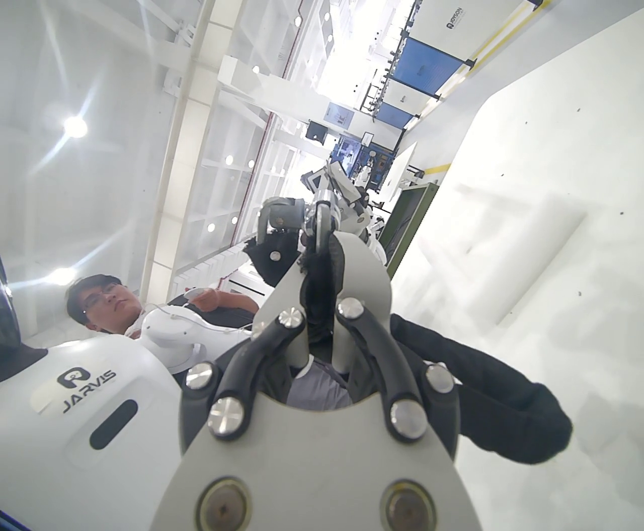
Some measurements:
Input: What is the distance between the camera and pixel x=399, y=148?
Output: ~5.5 meters
Input: I need to know which of pixel x=72, y=211 and pixel x=153, y=419 is farther from the camera.
Output: pixel x=72, y=211
Input: How far from the camera would you say pixel x=393, y=188 is?
Output: ~2.4 meters
Input: How far does the camera sit from pixel x=178, y=127?
Output: ~3.8 meters
Input: Depth order question: does pixel x=75, y=435 come after pixel x=323, y=213 going away from the camera? Reply YES or NO.
Output: YES
